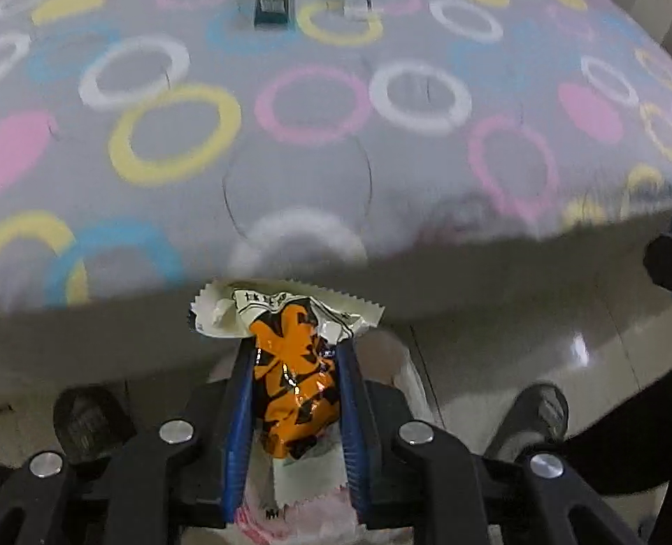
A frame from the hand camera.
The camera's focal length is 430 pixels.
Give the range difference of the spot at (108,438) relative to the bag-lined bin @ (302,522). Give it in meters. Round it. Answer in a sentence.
It's 0.10 meters deeper.
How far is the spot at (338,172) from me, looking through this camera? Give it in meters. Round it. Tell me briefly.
0.30 meters.
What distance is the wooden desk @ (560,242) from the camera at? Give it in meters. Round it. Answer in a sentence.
I don't see the wooden desk anywhere in the frame.
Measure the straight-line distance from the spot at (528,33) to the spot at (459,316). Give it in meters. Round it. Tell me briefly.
Looks like 0.49 meters.
